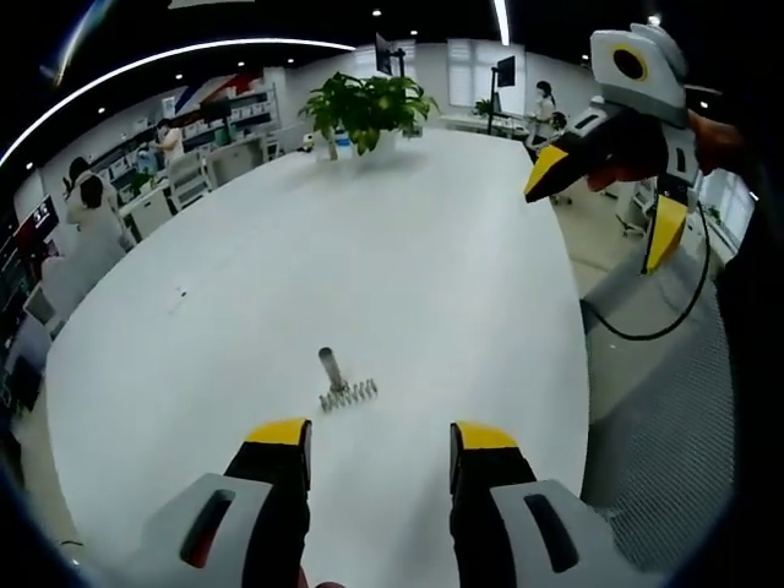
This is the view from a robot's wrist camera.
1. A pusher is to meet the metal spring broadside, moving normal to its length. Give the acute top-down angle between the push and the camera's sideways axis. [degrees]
about 71°
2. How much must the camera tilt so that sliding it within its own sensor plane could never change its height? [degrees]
about 47°
